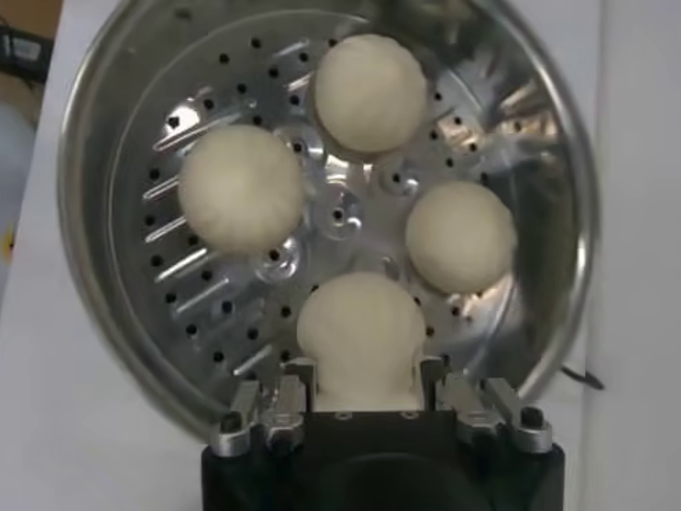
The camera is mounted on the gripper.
Is the distance from the camera to the spot at 609,461 smaller than the distance from the camera to the spot at 174,472? Yes or no?
no
As seen in the photo, which lies farther from the camera: the spot at 6,364 or the spot at 103,175? Reply in plain English.
Between the spot at 6,364 and the spot at 103,175, the greater distance from the camera belongs to the spot at 6,364.
Need to know the nearer one: the spot at 429,122 or the spot at 156,199. Reply in plain English.
Between the spot at 429,122 and the spot at 156,199, the one more in the foreground is the spot at 156,199.
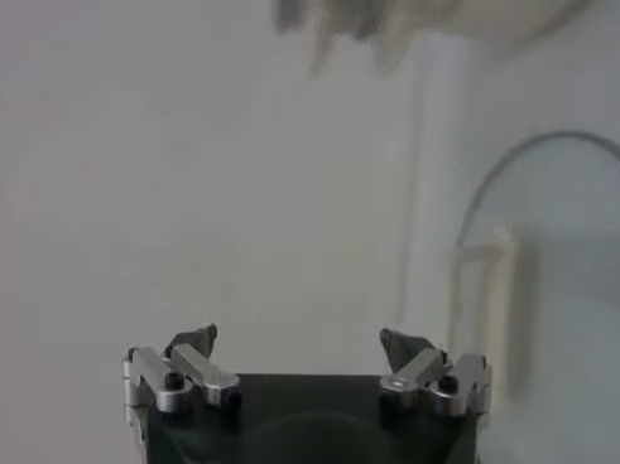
Is the distance from the camera to the spot at 584,136 smaller than the distance from the camera to the spot at 232,28? Yes or no?
yes
As seen in the photo, which lies farther from the camera: the spot at 282,122 or the spot at 553,222? Reply in plain English.
Between the spot at 282,122 and the spot at 553,222, the greater distance from the camera belongs to the spot at 282,122.
